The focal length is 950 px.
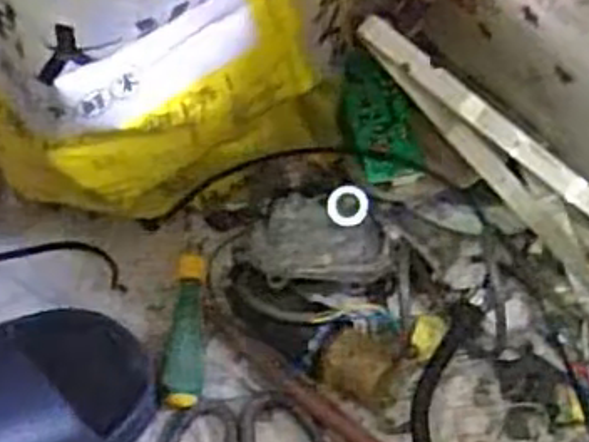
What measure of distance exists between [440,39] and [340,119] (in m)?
0.08

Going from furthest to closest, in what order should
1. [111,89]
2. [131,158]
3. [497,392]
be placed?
[497,392], [131,158], [111,89]

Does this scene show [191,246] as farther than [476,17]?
Yes

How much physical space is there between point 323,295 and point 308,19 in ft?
0.62

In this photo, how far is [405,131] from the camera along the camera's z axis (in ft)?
2.05

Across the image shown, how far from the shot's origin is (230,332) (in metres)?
0.63

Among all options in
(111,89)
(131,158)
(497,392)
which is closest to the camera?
(111,89)

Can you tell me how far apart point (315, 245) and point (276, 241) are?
26 mm

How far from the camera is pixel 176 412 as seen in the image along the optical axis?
2.014 ft

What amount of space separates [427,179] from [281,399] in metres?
0.17

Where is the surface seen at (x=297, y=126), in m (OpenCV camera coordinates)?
(0.002, -0.061, 0.614)

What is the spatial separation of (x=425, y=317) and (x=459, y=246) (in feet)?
0.17

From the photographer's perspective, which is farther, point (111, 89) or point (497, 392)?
point (497, 392)

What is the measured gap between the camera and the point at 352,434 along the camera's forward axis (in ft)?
1.97

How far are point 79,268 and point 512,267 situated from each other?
0.975 feet

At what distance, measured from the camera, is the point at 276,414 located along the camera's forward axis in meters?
0.61

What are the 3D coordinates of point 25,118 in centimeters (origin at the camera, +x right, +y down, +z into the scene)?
(-13.6, -5.2, 49.0)

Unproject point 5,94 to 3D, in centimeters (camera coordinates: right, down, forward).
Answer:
(-14.7, -6.4, 49.6)

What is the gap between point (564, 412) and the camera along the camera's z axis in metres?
0.60

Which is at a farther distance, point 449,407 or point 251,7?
point 449,407

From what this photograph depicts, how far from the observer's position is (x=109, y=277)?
0.66 metres

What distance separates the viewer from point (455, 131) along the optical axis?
0.57 metres

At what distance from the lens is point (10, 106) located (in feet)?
1.64
